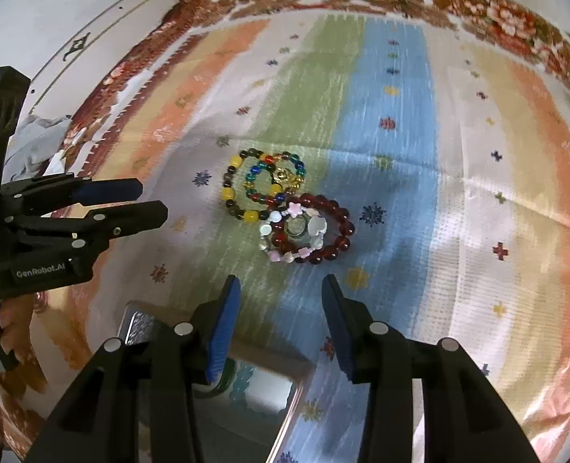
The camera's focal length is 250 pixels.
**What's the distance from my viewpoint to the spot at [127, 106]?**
~42cm

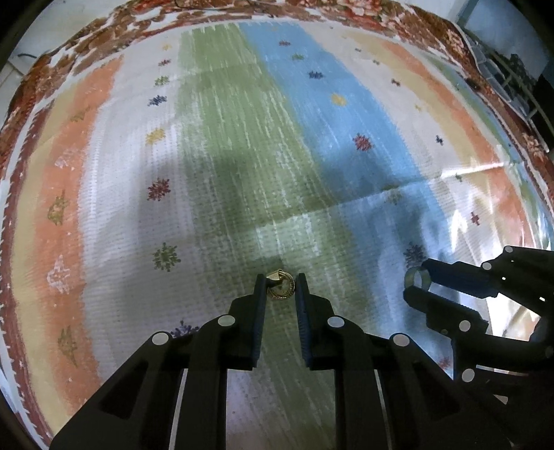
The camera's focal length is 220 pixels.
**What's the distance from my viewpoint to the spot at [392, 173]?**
~18cm

